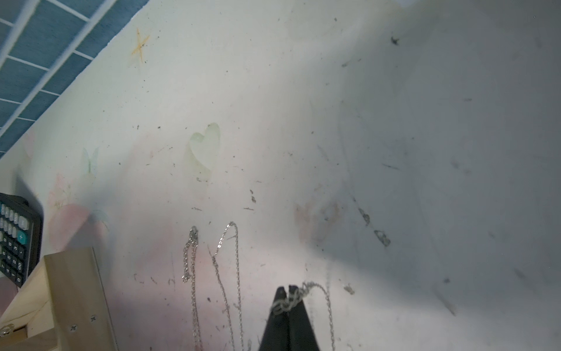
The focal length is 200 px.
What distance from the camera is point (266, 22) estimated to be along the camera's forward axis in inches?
5.33

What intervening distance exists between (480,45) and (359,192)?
79 mm

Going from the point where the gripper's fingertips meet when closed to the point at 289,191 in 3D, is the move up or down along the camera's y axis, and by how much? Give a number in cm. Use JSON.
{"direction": "up", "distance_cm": 4.5}

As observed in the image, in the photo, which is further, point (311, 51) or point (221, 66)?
point (221, 66)

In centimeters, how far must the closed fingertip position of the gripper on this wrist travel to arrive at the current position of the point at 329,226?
4.2

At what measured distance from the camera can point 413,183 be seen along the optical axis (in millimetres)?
96

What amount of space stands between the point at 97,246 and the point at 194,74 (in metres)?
0.224

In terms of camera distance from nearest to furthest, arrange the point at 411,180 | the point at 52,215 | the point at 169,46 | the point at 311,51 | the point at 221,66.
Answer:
1. the point at 411,180
2. the point at 311,51
3. the point at 221,66
4. the point at 169,46
5. the point at 52,215

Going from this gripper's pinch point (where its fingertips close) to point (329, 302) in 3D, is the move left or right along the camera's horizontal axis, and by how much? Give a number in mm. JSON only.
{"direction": "right", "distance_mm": 26}

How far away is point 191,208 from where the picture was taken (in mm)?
164

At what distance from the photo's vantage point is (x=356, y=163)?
108 millimetres

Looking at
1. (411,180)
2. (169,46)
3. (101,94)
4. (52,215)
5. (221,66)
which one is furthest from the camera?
(52,215)

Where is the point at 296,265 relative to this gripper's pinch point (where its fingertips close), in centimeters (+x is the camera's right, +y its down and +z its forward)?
(0.8, -0.2, 2.7)

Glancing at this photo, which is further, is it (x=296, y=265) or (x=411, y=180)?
(x=296, y=265)

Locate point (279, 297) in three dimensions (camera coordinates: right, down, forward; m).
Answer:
(-0.001, 0.046, 0.084)

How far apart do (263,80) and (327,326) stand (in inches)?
5.87

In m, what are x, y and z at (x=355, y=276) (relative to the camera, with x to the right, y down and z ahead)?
(0.039, 0.048, 0.108)

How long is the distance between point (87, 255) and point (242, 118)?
0.819 feet

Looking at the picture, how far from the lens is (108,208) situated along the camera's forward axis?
223mm

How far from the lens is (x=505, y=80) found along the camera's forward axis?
0.271ft

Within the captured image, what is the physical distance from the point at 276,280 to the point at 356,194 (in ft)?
0.239

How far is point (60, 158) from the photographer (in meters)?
0.282

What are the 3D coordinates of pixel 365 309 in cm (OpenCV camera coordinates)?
(4.4, 6.3, 10.5)

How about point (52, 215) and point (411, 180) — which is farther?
point (52, 215)

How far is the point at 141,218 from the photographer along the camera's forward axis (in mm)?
195

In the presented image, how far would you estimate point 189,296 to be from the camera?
0.164 metres

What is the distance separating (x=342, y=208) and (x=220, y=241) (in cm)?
9.4
